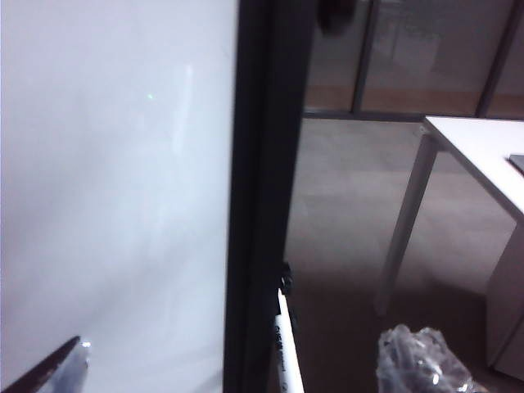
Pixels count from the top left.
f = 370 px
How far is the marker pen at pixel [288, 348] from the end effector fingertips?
The marker pen at pixel [288, 348] is located 20.5 centimeters from the end effector's fingertips.
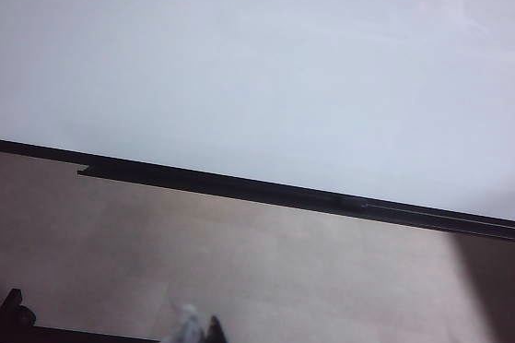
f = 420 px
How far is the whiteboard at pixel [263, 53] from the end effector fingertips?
The whiteboard at pixel [263, 53] is located 38.0 centimeters from the end effector's fingertips.
